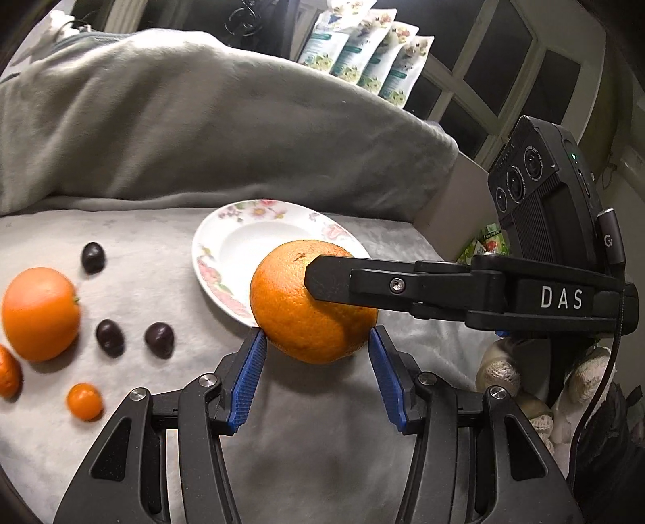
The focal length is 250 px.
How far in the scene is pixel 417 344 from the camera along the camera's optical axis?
232 millimetres

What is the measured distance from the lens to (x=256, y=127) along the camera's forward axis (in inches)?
9.54

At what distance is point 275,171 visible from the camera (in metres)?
0.301

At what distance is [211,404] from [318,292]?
0.058 meters

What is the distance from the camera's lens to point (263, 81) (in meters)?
0.206

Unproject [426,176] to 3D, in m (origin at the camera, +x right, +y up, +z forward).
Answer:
(0.195, 0.164, 0.395)

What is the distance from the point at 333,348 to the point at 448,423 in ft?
0.215

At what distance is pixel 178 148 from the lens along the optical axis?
0.219 metres

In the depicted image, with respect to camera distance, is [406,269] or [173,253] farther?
[173,253]

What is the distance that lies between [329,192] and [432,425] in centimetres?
33.8

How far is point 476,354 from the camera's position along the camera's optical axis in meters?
0.248

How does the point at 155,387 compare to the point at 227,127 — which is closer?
the point at 155,387

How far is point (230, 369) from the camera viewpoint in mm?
83

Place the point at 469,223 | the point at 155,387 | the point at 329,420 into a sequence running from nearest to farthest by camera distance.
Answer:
the point at 155,387 < the point at 329,420 < the point at 469,223

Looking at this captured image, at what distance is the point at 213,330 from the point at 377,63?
1.803 ft

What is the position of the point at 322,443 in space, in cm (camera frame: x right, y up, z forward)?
(0.3, -11.9, 13.6)

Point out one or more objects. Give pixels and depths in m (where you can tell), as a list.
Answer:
- heaped grey blanket (202,121): 0.207 m
- kumquat (85,401)
- flowered white plate (210,258): 0.197 m

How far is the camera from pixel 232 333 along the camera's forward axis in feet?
0.588
